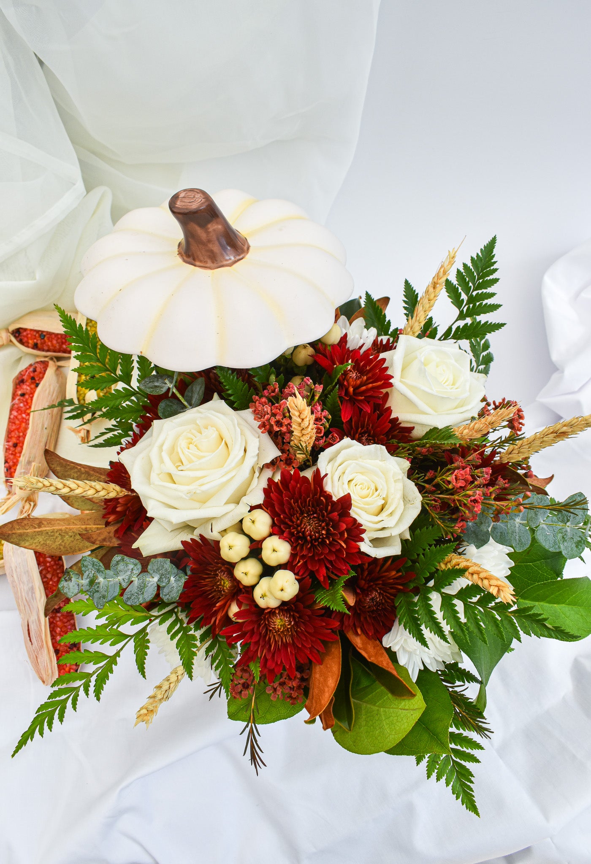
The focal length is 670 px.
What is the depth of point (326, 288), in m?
0.457
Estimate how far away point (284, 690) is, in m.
0.453
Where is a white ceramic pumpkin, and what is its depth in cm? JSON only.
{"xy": [214, 280], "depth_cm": 44.1}
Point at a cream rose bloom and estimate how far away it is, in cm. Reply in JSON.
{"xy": [199, 473], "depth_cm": 41.4}
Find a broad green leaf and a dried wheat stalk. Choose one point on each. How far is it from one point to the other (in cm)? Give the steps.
Broad green leaf: pixel (378, 713), depth ≈ 44.5 cm
Dried wheat stalk: pixel (71, 487), depth ≈ 40.8 cm
Offset in the image plane ≈ 24.6 cm
Depth offset = 44.5 - 40.8 = 3.7 cm
Total distance = √(offset in the image plane² + depth offset²) = √(24.6² + 3.7²) = 24.9 cm
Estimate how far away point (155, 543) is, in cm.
43.6
